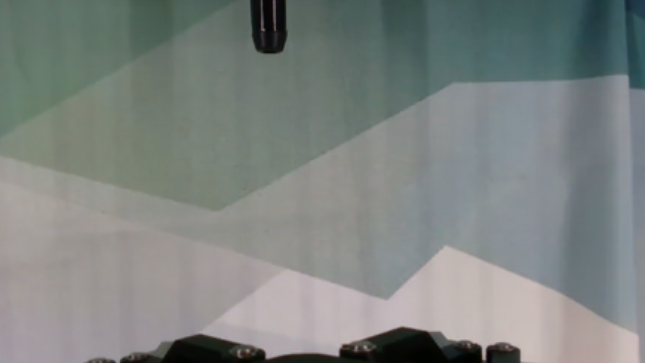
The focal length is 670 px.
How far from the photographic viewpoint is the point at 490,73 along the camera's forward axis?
0.45m

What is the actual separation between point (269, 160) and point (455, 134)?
126 mm

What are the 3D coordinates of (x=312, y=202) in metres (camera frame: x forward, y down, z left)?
(0.447, 0.014, 0.007)

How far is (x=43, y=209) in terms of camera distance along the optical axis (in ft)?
1.45

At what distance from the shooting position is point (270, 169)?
445mm

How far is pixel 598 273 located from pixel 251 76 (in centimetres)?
26.6

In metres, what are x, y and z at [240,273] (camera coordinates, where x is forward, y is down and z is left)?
(0.447, 0.061, 0.055)

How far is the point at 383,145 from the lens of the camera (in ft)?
1.47

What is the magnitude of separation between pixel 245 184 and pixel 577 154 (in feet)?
0.73

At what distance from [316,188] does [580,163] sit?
0.18m

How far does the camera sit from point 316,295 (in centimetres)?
45.0

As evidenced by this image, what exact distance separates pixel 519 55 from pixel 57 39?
0.31 m

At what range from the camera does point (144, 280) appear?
445 millimetres

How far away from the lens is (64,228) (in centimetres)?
44.2

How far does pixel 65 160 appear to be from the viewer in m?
0.44

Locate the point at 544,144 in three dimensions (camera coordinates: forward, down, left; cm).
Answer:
(45.1, -2.5, -14.8)

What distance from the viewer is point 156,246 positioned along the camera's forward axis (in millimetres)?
444

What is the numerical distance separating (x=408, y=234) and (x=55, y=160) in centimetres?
23.9
